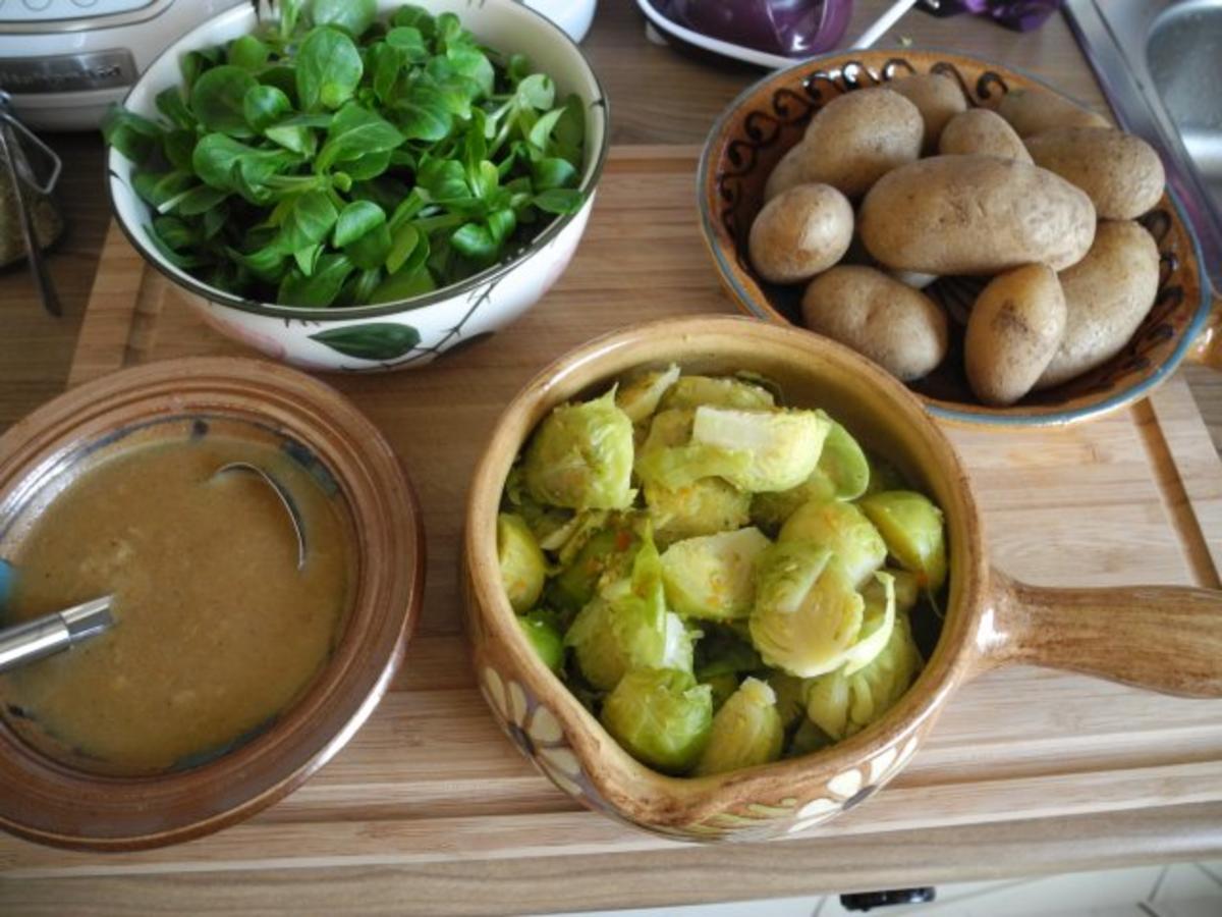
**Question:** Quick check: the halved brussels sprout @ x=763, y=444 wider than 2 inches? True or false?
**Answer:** false

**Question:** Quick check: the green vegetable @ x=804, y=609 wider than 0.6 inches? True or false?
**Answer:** true

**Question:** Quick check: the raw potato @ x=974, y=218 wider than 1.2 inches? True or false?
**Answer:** true

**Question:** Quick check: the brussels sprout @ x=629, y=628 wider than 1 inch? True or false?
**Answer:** true

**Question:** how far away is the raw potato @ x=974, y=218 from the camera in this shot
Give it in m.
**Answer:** 0.567 meters, roughly.

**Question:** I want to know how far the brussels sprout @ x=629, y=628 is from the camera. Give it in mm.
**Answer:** Around 469 millimeters.

